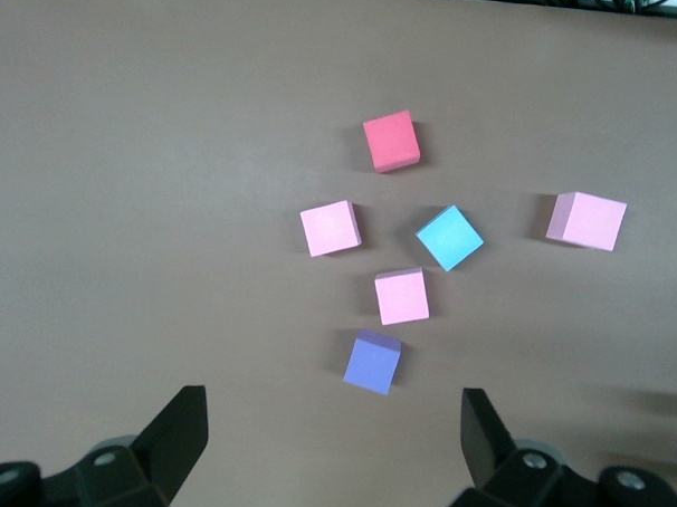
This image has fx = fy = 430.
- Pulling a blind down over this picture from the top, which disappears first: the blue block at (450, 238) or the pink block at (391, 133)?
(a) the blue block
(b) the pink block
- (b)
- If the robot shifts sideways to the camera's right, does it go away from or toward the blue block at (450, 238)?
(a) toward
(b) away from
- (a)
